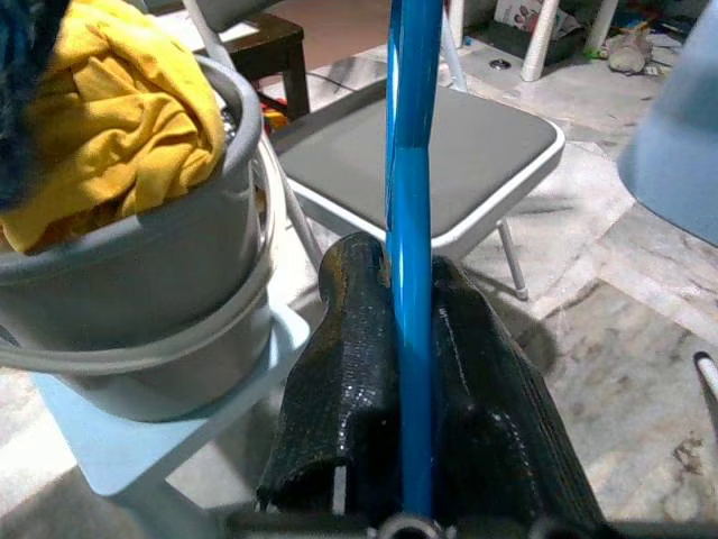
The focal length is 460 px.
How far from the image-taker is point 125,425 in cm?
51.6

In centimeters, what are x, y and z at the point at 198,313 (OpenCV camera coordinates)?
(-14.1, 4.3, 39.9)

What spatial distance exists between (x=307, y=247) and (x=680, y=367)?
75.3 centimetres

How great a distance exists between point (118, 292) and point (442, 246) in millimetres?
338

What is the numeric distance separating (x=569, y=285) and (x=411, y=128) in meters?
1.036

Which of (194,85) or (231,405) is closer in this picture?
(194,85)

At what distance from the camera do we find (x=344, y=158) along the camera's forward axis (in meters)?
0.660

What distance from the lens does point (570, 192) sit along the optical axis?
1.221 meters

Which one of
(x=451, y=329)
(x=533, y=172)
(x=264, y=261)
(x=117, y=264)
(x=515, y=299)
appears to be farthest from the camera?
(x=515, y=299)

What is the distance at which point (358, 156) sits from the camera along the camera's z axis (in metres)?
0.663

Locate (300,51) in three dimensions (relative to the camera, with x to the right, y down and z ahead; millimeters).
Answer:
(-126, -460, 980)

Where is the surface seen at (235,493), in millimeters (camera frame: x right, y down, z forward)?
(-197, 366, 726)

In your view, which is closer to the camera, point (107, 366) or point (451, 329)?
point (451, 329)

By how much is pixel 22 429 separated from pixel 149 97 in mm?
799

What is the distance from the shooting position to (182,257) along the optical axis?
34.3 centimetres

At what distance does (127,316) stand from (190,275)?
0.054m

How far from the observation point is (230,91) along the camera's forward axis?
0.433 metres

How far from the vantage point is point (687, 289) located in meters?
0.987

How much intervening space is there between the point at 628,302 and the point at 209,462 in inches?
34.92

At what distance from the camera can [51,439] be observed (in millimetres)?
802

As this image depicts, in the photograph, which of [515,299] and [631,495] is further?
[515,299]

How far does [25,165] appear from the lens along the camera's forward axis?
269 mm

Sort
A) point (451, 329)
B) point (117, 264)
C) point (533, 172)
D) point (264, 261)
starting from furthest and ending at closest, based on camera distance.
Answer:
point (533, 172) → point (264, 261) → point (117, 264) → point (451, 329)
